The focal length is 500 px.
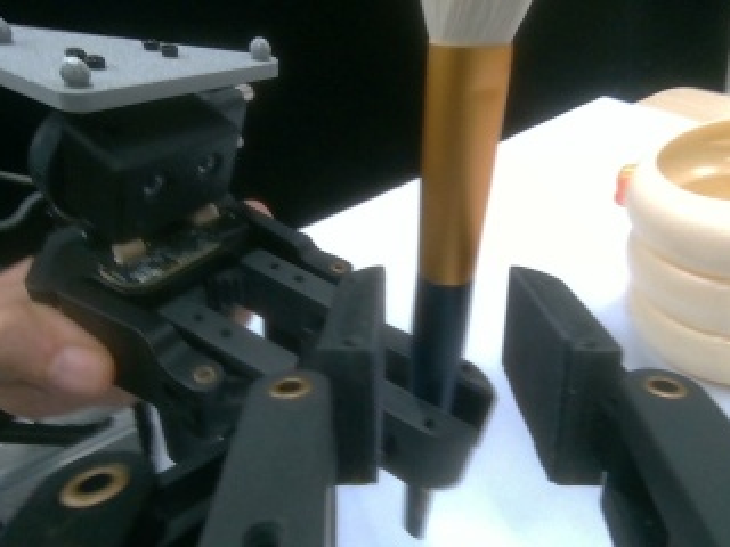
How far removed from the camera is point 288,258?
17.9 centimetres

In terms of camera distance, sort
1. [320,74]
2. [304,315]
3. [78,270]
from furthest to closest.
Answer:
[320,74], [304,315], [78,270]

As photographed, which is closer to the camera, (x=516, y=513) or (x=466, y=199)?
(x=466, y=199)

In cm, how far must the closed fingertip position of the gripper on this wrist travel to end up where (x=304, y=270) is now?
7.2

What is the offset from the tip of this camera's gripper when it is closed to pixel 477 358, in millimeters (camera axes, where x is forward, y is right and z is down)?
(179, 50, 44)

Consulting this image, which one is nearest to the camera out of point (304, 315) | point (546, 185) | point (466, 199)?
point (466, 199)

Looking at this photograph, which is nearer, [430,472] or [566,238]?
[430,472]

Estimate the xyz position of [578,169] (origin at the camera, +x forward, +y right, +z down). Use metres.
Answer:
(0.422, 0.187, -0.091)

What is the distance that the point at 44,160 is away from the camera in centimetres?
13.8

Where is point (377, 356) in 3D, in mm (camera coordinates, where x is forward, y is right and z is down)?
(78, 2, 13)

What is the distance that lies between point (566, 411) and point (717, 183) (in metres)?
0.236

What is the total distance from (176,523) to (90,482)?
12 millimetres

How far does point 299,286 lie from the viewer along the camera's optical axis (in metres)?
0.167

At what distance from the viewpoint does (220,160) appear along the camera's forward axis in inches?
6.59

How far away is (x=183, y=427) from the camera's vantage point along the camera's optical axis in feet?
0.433

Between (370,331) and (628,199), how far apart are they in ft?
0.629

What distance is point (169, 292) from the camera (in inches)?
5.92

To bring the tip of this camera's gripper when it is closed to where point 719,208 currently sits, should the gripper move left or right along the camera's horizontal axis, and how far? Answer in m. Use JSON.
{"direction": "right", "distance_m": 0.118}

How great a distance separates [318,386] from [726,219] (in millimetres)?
180

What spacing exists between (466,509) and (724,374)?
13.3 cm

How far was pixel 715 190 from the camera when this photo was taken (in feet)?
0.797

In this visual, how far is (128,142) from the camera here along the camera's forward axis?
14.1cm

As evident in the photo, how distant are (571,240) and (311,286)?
0.812 feet

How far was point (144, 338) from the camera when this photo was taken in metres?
0.130

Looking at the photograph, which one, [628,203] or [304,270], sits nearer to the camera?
[304,270]

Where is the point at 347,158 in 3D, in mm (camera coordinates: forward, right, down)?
(648, -21, -150)

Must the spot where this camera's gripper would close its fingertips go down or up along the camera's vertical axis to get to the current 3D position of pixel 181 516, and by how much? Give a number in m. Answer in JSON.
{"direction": "down", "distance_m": 0.025}
